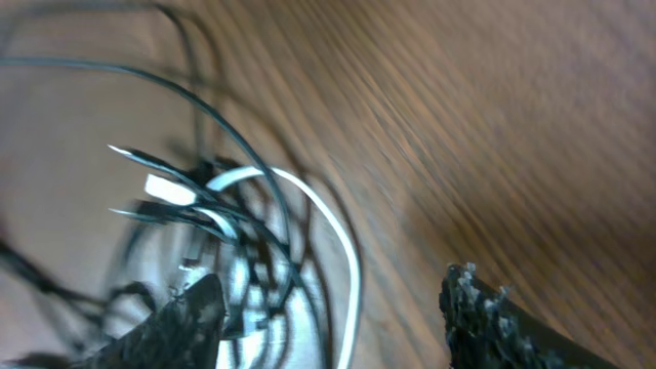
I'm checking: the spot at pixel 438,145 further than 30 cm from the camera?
no
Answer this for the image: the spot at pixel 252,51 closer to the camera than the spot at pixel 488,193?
no
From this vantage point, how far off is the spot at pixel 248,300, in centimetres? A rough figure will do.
18 cm.
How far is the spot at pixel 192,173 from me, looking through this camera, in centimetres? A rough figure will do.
I'd say 20 cm.
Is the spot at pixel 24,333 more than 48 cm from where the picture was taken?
no
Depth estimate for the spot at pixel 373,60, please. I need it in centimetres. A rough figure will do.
18 cm, roughly.
